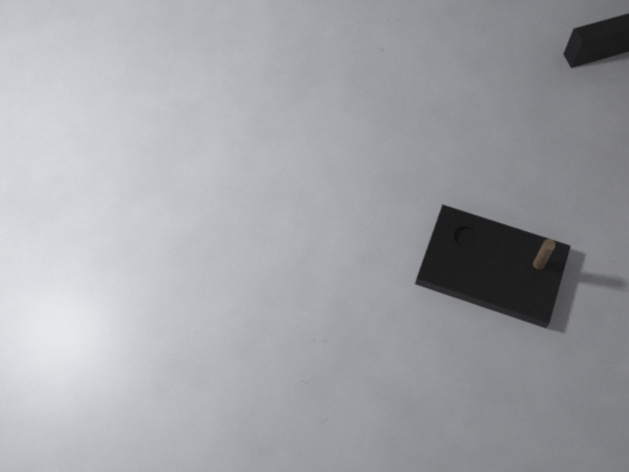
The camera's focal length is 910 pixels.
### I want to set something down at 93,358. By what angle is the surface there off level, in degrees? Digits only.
0

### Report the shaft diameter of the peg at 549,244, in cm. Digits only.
0.9

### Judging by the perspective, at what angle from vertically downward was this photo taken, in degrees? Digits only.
26

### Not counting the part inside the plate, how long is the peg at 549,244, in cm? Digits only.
3.6

